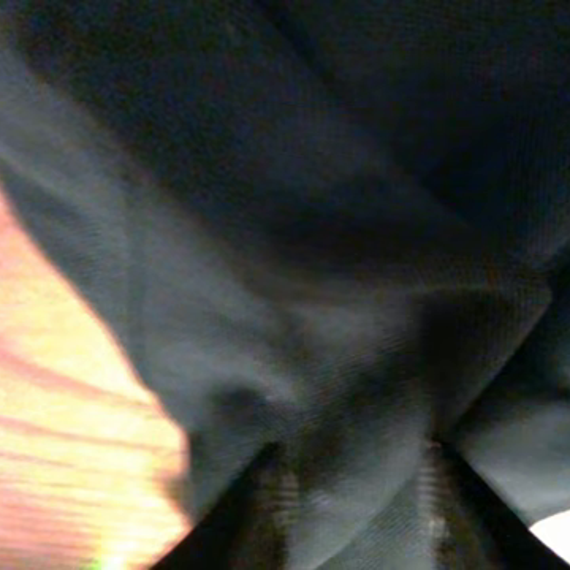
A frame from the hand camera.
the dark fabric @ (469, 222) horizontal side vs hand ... right
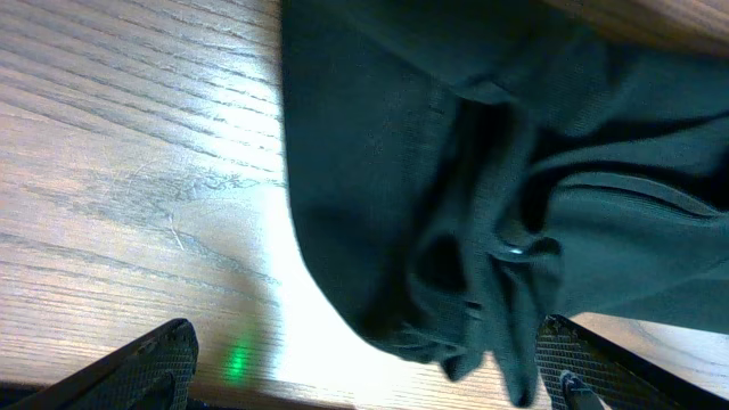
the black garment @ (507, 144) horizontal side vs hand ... right
